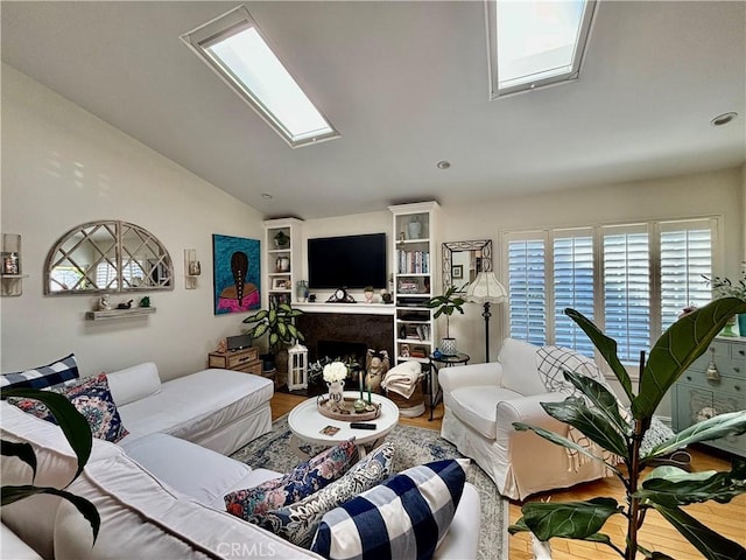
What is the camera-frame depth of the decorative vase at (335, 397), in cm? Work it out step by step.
Edge pixels: (336, 381), (335, 410)
Actual size across the line of sight ≈ 21.8 cm
Size in the image = √((336 - 335)² + (410 - 381)²) = 29 px
Focal length ≈ 310 px
Depth = focal length × actual size / size in the image = 310 × 21.8 / 29 = 233.0 cm
